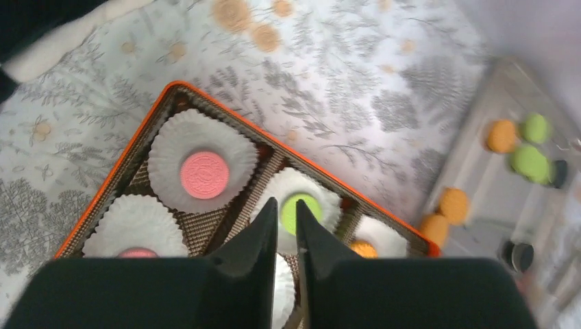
[request] One person says the orange cookie seen at <454, 202> is left of the pink cookie seen at <204, 173> in the camera view; another says right. Which word did the correct person use: left or right?
[reply] right
[request] If the tan-orange cookie seen at <501, 140> were pushed sideways until it fit snugly against the pink cookie seen at <204, 173>, which way would it travel in the photo, left or right?
[reply] left
[request] Using a depth slice that isolates whichever of the pink cookie seen at <204, 173> and the tan-orange cookie seen at <501, 140> is nearer, would the slice exclude the tan-orange cookie seen at <501, 140>?
[reply] yes
[request] Panning which way, left or right, would carry the tan-orange cookie seen at <501, 140> out of view before it ever reaches the centre?
[reply] left
